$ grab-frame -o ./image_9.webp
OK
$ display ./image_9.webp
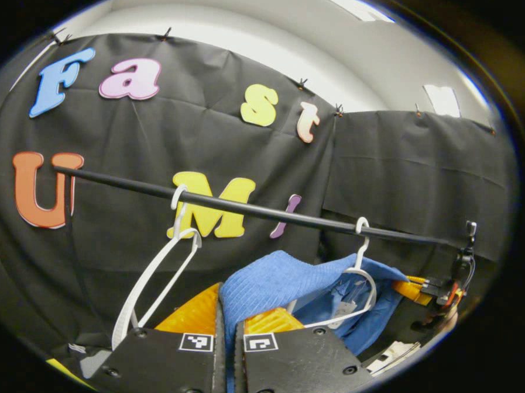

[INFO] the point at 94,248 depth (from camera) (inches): 15.4
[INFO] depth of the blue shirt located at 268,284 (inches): 4.4
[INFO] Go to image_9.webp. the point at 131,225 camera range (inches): 18.7
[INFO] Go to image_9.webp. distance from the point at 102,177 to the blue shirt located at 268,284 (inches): 12.0
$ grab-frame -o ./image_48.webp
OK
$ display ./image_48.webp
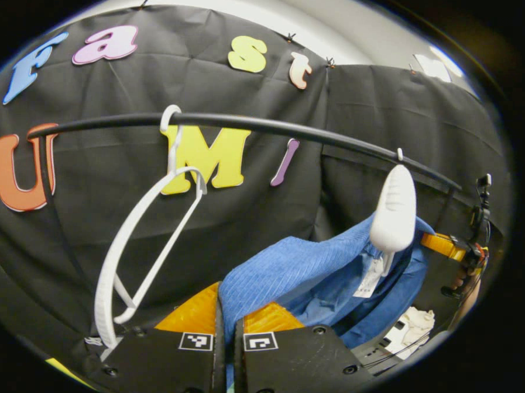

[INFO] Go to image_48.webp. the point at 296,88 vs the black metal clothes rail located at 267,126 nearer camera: black metal clothes rail located at 267,126
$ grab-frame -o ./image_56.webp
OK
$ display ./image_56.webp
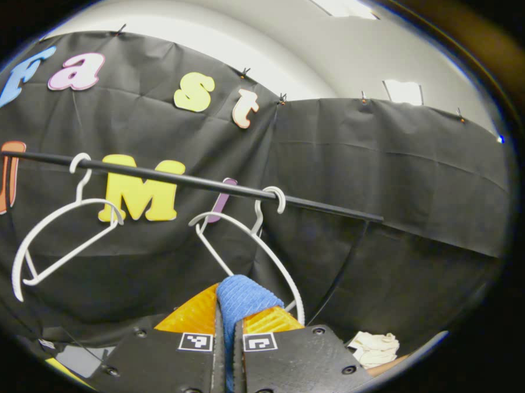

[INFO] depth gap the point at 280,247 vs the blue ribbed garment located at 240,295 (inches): 34.6
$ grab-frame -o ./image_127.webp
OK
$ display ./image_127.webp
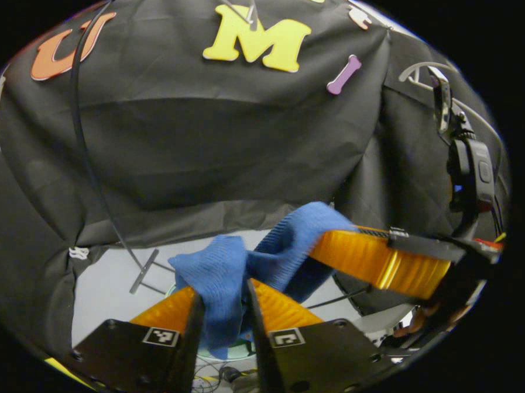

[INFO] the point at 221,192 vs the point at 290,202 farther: point at 290,202
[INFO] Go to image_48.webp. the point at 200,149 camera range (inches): 21.8
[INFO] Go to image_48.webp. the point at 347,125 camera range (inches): 33.3
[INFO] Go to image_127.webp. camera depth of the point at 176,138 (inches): 19.8
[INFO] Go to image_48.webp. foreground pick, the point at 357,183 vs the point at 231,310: point at 231,310
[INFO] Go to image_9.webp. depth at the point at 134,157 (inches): 18.7
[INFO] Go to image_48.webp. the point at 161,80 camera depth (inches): 15.8
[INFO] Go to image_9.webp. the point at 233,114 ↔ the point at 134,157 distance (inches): 16.3
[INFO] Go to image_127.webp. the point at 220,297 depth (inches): 4.6
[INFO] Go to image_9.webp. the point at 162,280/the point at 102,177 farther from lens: point at 162,280
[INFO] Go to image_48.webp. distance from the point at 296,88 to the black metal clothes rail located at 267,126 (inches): 31.7
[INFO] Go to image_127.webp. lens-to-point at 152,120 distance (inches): 16.7
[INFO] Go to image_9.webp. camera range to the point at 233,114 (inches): 26.3
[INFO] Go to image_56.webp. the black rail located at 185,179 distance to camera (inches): 9.0
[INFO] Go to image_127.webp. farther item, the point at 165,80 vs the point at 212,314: point at 165,80
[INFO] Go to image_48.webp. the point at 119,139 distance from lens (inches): 15.0
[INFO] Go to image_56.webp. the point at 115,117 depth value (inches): 17.4
